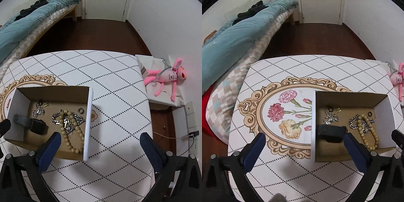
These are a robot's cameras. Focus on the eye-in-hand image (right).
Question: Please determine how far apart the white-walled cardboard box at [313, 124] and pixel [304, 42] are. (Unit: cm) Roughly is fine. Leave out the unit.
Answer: 129

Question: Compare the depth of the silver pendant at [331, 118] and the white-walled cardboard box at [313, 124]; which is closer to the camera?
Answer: white-walled cardboard box

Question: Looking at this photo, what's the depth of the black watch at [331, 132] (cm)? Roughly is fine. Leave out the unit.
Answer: 15

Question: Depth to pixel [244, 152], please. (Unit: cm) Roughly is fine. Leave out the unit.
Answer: 7

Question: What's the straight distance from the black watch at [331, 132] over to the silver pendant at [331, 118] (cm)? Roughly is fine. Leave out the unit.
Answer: 7

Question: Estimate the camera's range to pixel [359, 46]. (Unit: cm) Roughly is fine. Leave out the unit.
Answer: 107

